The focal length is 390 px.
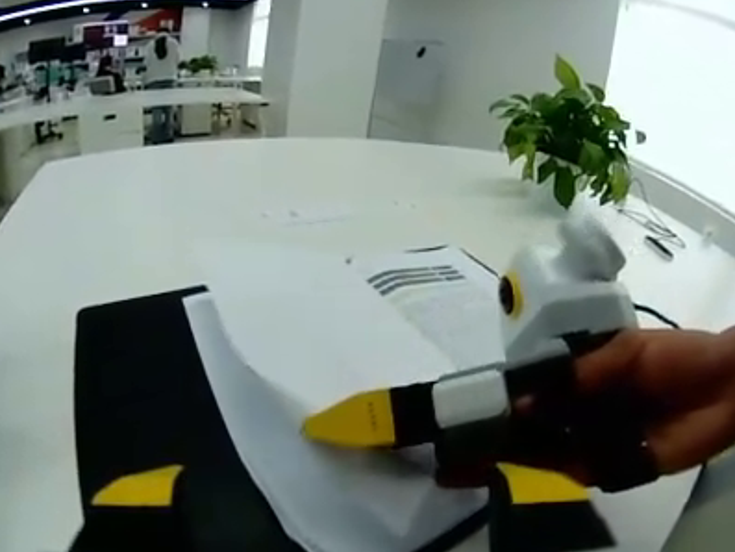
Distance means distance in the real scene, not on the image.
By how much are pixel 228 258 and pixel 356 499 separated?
0.307 metres

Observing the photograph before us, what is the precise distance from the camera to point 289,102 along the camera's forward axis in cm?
265.7

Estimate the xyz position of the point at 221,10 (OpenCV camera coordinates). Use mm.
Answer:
(-2640, -5091, 5763)

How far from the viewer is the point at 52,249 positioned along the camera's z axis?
0.390 metres

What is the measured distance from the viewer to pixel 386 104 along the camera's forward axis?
11.751ft

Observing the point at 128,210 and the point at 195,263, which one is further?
the point at 128,210

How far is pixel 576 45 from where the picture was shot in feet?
6.736

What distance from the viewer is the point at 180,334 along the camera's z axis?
1.017 feet

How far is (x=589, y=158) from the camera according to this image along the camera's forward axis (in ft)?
2.392

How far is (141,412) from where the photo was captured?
23.1 centimetres

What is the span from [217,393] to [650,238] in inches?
44.53

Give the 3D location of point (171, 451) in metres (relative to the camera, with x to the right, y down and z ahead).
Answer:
(-0.126, 0.113, 0.211)

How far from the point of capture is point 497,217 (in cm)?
74.3

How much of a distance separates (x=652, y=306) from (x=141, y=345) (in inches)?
28.44

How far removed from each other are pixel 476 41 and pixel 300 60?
1.408 m

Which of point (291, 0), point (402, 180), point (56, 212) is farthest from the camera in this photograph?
point (291, 0)

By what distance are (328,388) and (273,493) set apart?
0.096 meters

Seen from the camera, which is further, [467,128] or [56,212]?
[467,128]

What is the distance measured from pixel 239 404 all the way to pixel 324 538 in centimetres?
11.6

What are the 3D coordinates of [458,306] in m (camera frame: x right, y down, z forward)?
(0.097, 0.032, 0.409)

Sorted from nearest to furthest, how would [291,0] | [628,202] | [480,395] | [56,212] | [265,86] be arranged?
[480,395]
[56,212]
[628,202]
[291,0]
[265,86]

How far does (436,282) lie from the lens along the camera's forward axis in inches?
17.59

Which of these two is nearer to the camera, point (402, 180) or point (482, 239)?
point (482, 239)
